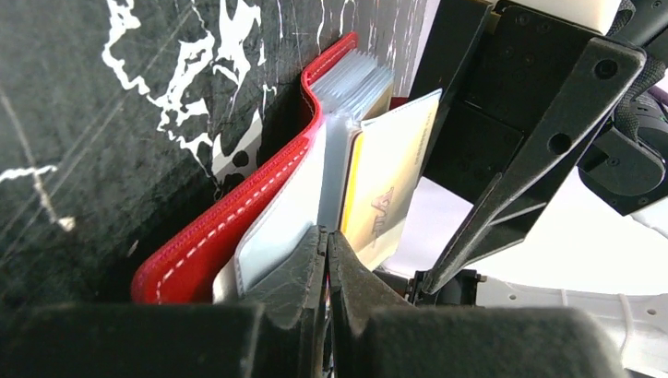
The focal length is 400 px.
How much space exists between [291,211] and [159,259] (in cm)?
4.4

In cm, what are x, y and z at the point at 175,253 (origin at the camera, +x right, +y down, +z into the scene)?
(-3.1, 1.3, 7.7)

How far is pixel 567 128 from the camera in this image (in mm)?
158

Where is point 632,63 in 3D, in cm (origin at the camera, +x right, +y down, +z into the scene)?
(11.0, -4.6, 14.5)

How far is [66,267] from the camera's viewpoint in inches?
2.45

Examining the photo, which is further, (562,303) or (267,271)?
(562,303)

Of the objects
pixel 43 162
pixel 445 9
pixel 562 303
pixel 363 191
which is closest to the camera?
pixel 43 162

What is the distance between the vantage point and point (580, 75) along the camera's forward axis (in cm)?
15.6

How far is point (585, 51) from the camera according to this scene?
0.155 metres

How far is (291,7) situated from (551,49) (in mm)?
127

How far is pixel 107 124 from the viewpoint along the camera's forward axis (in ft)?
0.207

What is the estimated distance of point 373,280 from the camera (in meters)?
0.094

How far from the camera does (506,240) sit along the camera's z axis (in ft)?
0.608

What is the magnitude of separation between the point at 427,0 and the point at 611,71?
1.430 feet

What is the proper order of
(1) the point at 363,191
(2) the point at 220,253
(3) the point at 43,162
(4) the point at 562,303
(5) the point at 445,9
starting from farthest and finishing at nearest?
(4) the point at 562,303, (5) the point at 445,9, (1) the point at 363,191, (2) the point at 220,253, (3) the point at 43,162

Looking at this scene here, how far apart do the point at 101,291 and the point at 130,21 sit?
0.153 ft

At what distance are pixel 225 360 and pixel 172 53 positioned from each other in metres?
0.061

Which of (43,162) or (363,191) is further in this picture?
(363,191)

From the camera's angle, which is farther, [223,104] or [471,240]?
[471,240]

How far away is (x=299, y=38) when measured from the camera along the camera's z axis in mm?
132

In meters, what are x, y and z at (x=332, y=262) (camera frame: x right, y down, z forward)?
(0.000, 0.020, 0.109)

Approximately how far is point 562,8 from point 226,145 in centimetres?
16.6

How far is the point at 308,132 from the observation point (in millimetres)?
119
